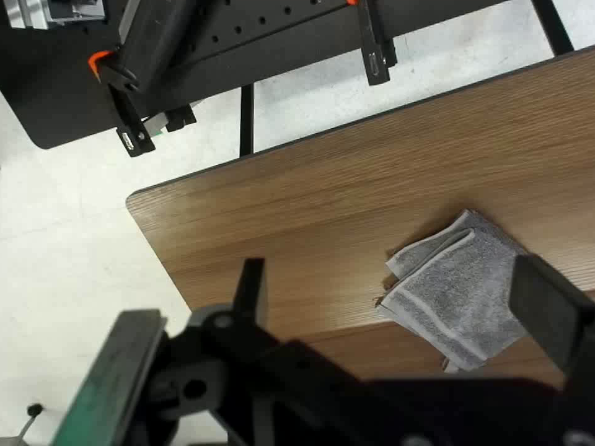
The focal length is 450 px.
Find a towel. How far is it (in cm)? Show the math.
Location: (445, 301)
Endpoints: (409, 245), (520, 336)
Size in the image = sqrt((520 - 409)^2 + (336 - 245)^2) = 144 px
True size: about 19.3 cm
Depth = focal length * true size / size in the image = 450 * 19.3 / 144 = 60.3 cm
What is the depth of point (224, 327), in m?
0.110
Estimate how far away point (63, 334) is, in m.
2.003
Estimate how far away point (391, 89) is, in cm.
117.8
